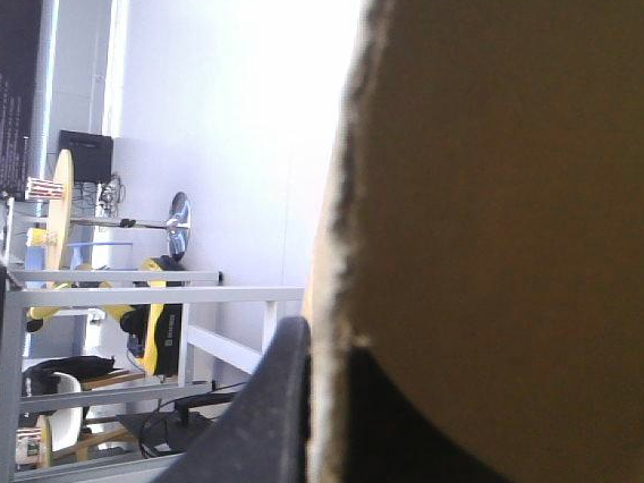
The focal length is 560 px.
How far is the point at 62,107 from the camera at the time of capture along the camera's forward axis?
3.601 metres

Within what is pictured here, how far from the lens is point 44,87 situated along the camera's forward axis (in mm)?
3554

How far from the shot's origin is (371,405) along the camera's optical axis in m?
0.083

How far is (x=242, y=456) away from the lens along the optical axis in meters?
0.071

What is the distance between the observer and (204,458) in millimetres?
70

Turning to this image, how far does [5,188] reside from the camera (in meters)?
3.549

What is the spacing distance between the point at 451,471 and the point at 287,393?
2.8cm

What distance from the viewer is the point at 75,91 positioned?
3.629 metres

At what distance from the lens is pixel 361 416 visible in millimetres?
80

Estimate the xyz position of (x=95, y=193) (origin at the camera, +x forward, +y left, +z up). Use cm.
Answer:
(354.5, 144.1, 30.8)

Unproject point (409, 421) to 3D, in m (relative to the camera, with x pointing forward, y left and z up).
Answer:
(0.079, -0.012, -0.024)

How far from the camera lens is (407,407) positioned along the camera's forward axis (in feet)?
0.271

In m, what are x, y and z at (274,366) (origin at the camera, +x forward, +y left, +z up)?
(0.094, 0.008, -0.021)
